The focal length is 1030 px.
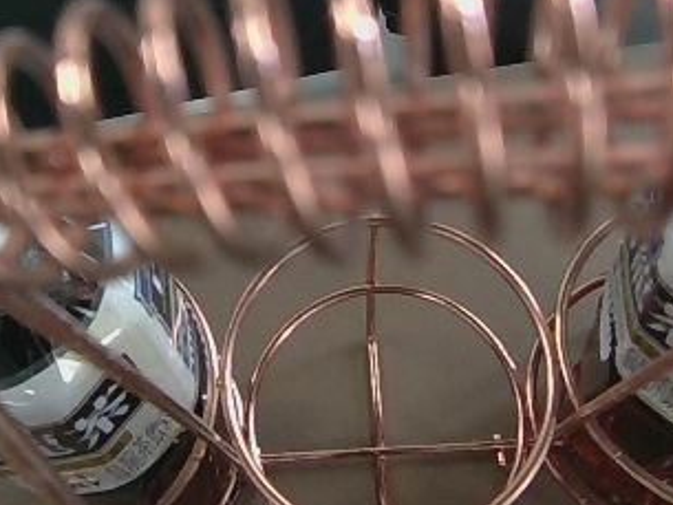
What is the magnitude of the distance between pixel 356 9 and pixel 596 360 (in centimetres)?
24.4

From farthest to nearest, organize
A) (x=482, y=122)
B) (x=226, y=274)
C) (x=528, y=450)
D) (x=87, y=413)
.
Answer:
(x=226, y=274), (x=528, y=450), (x=87, y=413), (x=482, y=122)

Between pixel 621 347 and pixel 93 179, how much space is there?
0.20 m

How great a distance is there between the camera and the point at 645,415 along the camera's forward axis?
0.913ft

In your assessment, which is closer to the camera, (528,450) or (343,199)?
(343,199)

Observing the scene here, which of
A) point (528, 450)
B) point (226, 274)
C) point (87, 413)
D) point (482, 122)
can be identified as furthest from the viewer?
point (226, 274)

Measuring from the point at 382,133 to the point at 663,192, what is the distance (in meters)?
0.03

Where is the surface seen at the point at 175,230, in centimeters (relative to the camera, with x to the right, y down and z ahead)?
(-1.3, -0.2, 8.3)

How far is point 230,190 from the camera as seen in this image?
0.263ft

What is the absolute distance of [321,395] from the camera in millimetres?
384

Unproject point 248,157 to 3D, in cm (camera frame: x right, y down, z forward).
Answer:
(-0.7, -0.8, 8.3)

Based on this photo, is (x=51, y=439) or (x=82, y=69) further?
(x=51, y=439)

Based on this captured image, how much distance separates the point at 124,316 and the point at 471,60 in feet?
0.48

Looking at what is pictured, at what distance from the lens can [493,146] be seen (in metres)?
0.08

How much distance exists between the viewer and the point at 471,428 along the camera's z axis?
37.9 centimetres

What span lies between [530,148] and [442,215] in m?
0.33

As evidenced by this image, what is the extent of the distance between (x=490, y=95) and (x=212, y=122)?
0.02 meters

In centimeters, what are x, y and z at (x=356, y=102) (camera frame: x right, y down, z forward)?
(0.2, -1.1, 7.8)

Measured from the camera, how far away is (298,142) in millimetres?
81

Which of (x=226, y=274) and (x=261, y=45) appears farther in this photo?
(x=226, y=274)

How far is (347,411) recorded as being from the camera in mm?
382

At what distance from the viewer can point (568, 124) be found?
80 millimetres

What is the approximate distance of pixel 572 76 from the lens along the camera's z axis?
0.267ft
